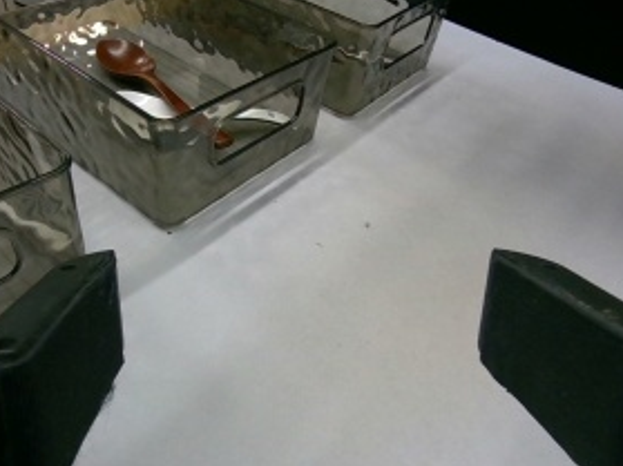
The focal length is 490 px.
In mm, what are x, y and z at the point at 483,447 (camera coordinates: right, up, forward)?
(78, -98, 226)

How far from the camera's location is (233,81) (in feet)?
1.29

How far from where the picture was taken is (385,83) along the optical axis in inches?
16.61

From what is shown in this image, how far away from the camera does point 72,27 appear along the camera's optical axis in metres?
0.42

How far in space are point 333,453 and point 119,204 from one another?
190 mm

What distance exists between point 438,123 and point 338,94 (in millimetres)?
93

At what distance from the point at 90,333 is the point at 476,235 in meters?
0.29

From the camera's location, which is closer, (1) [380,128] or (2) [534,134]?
(1) [380,128]

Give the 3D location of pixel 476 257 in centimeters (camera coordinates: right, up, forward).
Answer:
(10.2, -1.6, 31.3)

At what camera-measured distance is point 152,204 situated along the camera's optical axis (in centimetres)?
27.1

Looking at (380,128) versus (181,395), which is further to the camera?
(380,128)

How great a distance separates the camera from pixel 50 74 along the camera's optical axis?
0.887ft

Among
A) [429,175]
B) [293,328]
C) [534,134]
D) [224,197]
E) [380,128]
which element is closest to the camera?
[293,328]

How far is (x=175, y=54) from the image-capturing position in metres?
0.42

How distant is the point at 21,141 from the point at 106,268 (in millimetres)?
185

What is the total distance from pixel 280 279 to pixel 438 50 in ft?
1.20

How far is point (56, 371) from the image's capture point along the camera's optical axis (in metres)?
0.07

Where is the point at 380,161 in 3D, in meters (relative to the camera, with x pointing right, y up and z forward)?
(0.050, 0.053, 0.368)

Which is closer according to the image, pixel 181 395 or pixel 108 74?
pixel 181 395

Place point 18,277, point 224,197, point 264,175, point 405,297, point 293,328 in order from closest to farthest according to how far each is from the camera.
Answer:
point 18,277
point 293,328
point 405,297
point 224,197
point 264,175

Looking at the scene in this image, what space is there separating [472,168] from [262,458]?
271 millimetres

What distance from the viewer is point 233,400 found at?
21.7 cm

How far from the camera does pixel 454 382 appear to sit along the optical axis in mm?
247
